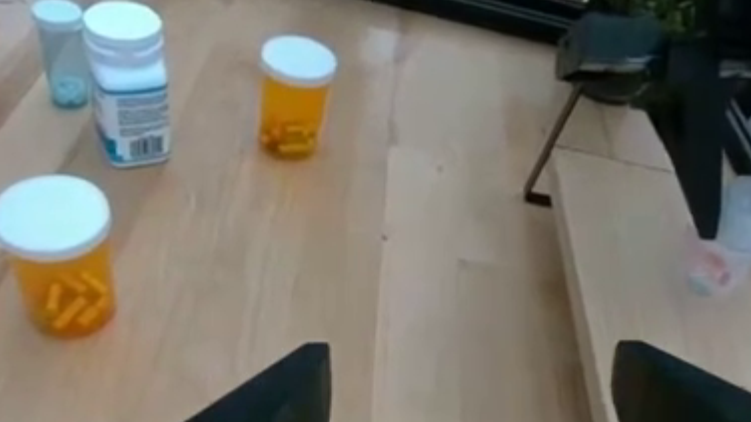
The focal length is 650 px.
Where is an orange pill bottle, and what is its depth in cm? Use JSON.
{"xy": [48, 219], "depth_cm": 26.6}
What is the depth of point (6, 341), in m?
0.294
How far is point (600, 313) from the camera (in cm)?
33.5
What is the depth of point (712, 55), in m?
0.284
